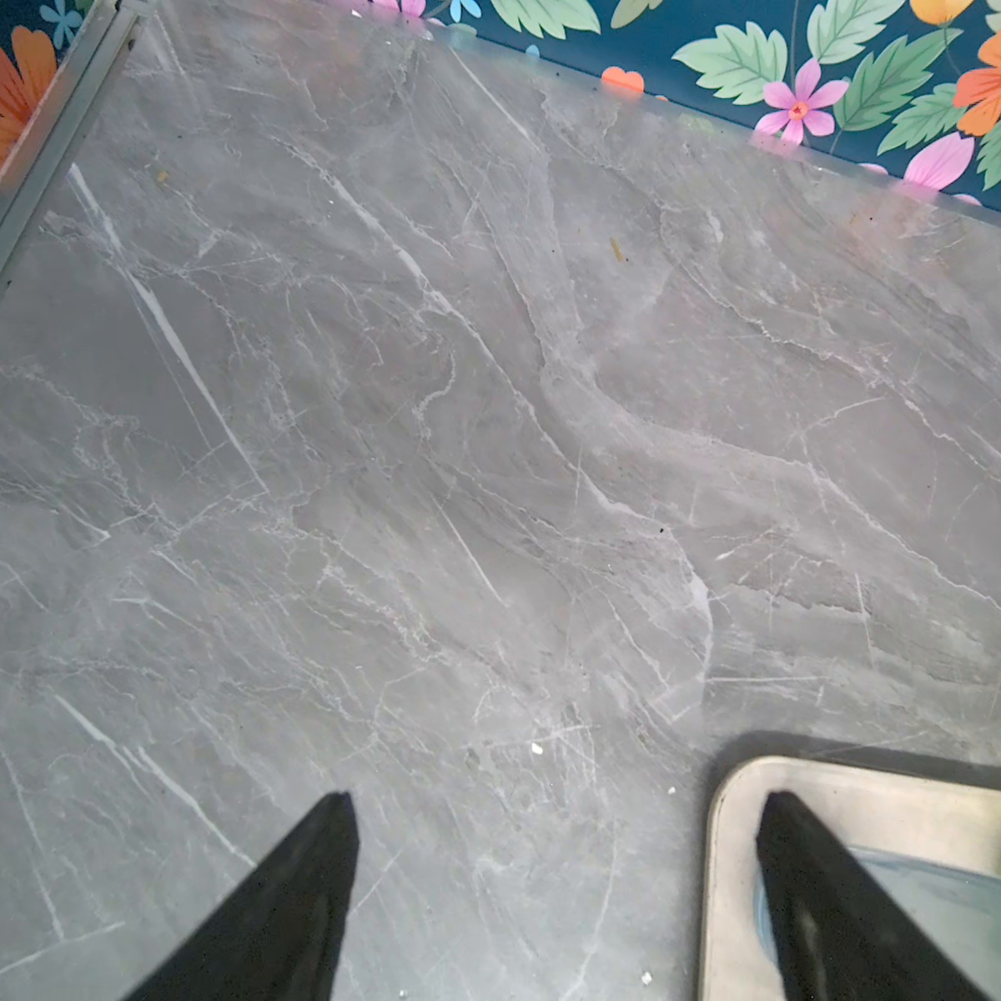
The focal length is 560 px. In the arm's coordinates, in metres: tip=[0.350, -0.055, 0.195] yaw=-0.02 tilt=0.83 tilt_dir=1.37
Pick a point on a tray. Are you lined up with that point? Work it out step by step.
Tray: at (943, 822)
Going straight down, the gripper lands at: (482, 763)
Error right in the picture ≈ 0.243 m
Error up in the picture ≈ -0.031 m
Picture right, in the arm's axes = (cos(yaw), sin(yaw)) = (cos(-0.02), sin(-0.02)) = (1.000, -0.020)
Picture up, in the arm's axes = (-sin(yaw), cos(yaw)) = (0.020, 1.000)
Move = error right × picture right + error up × picture up = 0.243 × (1.000, -0.020) + (-0.031) × (0.020, 1.000) = (0.242, -0.036) m
Goal = tip + move = (0.350, -0.055) + (0.242, -0.036) = (0.592, -0.091) m
Distance to move = √(0.242² + (-0.036)²) = 0.245 m
Lined up (within 0.02 m)? 0.245 ≥ 0.02, so no
